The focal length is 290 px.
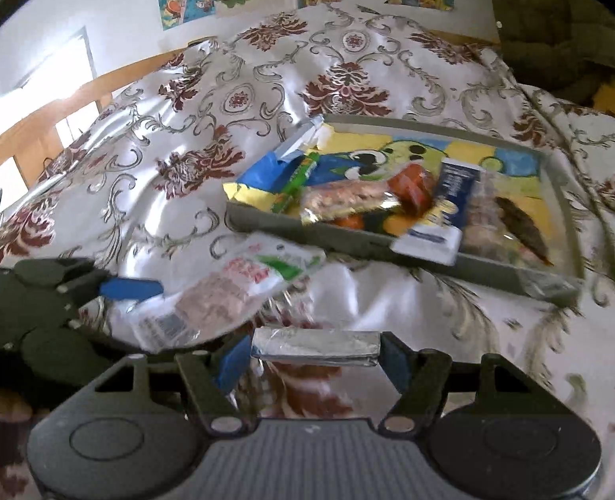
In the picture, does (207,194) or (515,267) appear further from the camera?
(207,194)

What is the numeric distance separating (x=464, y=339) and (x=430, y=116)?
15.49 inches

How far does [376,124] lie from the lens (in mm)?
410

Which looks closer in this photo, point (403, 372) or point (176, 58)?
point (403, 372)

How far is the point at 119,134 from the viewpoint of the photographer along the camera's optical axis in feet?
1.281

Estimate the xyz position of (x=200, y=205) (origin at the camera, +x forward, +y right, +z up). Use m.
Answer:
(0.312, -0.120, 0.051)

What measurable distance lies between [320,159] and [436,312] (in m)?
0.269

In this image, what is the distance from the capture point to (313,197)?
240 mm

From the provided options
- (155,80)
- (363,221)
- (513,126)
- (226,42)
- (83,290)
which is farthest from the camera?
(226,42)

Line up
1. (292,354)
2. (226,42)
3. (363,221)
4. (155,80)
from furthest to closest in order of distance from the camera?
(226,42), (155,80), (363,221), (292,354)

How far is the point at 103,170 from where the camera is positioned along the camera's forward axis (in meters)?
0.318

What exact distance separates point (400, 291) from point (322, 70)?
0.445m

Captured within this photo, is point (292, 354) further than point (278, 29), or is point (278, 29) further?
point (278, 29)

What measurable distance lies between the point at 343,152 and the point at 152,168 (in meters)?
0.270

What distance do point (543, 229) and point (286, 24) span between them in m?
0.663

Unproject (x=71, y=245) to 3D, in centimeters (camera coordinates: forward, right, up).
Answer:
(23.8, -25.1, 0.9)

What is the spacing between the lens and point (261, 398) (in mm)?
168

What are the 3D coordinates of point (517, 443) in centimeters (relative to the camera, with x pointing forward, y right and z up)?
(3.7, 4.2, -3.8)

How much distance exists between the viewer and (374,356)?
0.398ft

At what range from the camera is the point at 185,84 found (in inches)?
21.07

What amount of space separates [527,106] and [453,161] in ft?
1.068

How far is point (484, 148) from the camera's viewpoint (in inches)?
13.52

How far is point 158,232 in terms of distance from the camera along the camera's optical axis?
0.281m
